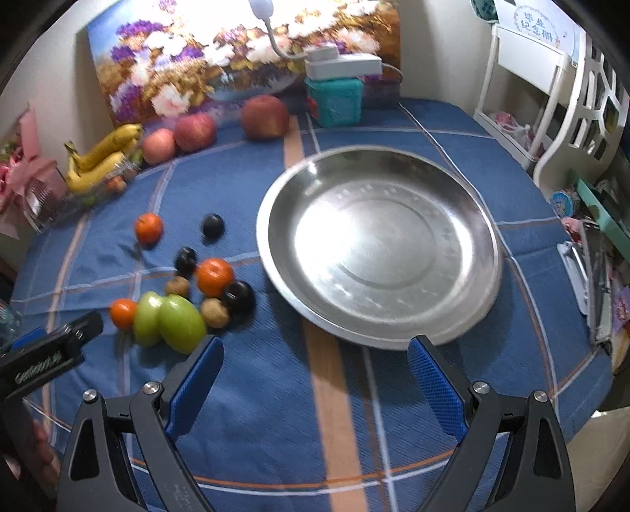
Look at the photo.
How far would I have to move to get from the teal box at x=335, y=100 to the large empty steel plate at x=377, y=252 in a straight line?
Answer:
Roughly 26.1cm
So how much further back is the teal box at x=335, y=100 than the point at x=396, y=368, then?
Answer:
Roughly 13.4cm
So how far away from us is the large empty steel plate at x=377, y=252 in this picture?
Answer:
Roughly 23.1cm
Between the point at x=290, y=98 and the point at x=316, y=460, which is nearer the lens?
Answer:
The point at x=316, y=460
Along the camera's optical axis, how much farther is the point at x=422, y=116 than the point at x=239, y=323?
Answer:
Roughly 17.6cm
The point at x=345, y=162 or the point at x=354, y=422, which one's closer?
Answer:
The point at x=354, y=422
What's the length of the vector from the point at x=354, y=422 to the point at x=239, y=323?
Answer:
Roughly 12.6cm
